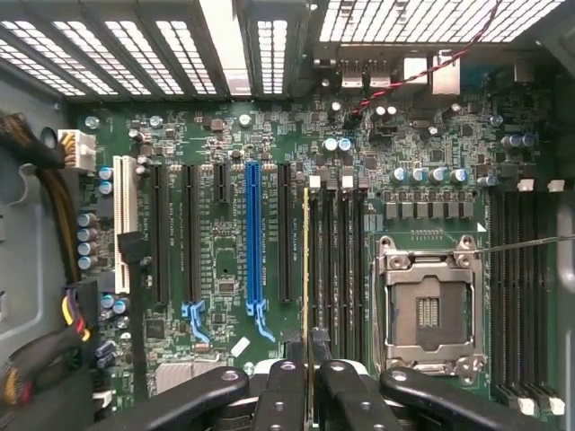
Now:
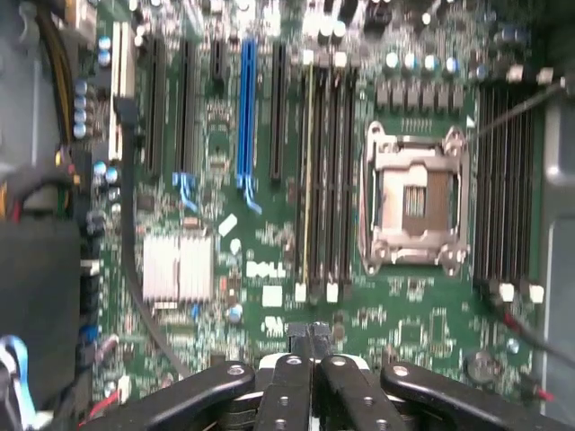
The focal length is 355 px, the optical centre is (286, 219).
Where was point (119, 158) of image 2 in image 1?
[126, 292]
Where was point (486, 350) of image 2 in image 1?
out of view
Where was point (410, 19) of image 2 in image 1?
[415, 127]
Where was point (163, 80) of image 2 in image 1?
[167, 205]
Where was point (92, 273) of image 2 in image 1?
[104, 405]
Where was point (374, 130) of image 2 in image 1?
[384, 243]
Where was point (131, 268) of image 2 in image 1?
[144, 393]
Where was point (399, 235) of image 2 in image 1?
[414, 349]
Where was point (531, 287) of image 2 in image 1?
[551, 400]
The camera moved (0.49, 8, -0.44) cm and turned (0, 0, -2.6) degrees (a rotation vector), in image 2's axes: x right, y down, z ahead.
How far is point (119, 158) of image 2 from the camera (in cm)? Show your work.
In image 1: (126, 292)
Lens distortion: small
Without the rotation = (126, 292) rotated by (0, 0, 2.6) degrees = (123, 285)
Parallax in y = 285 - 158 = 127 px
Pixels from centre = 285 - 219 = 66 px
Depth = (focal length · move down - pixels from centre · move ahead) / parallax = (355 · 8 - 66 · (-0.44)) / 127 = (2840 - (-29.04)) / 127 = 2869.04 / 127 = 22.6 cm
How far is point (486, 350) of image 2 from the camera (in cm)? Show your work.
In image 1: out of view, so can't triangulate
Estimated depth ≈ 24.6 cm
